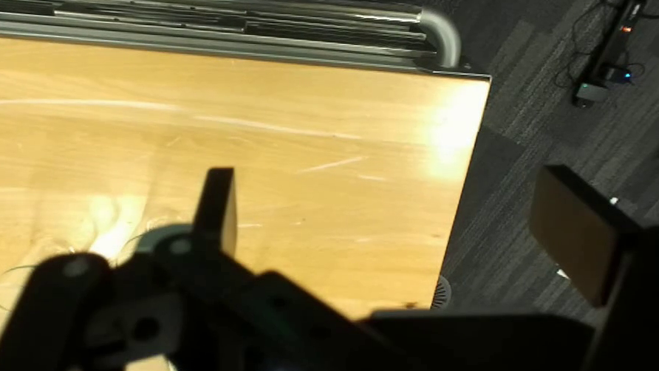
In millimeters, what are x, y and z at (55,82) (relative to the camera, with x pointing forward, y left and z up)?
(506, 265, 100)

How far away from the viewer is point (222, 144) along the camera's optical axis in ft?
1.821

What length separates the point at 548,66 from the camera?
4.758 ft

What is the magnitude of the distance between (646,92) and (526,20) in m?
0.436

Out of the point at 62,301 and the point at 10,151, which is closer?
the point at 62,301

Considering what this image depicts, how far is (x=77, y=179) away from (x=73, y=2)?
184mm

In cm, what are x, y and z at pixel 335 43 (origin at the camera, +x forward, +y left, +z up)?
(55.2, -0.5, 14.7)

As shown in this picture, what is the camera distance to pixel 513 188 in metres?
1.647

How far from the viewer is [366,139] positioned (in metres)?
0.567

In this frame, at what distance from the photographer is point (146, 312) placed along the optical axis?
10.3 centimetres

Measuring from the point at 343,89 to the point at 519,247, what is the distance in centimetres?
140.9

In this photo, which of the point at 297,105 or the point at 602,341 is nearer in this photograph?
the point at 602,341

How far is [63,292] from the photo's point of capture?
9.6 cm

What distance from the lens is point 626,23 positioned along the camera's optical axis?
139.0 centimetres

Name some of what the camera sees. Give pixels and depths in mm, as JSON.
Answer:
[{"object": "metal handle", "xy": [445, 41], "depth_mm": 559}]

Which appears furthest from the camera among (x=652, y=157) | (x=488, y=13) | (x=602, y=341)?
(x=652, y=157)

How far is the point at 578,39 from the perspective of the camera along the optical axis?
1.423 meters

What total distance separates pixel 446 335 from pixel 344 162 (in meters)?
0.486
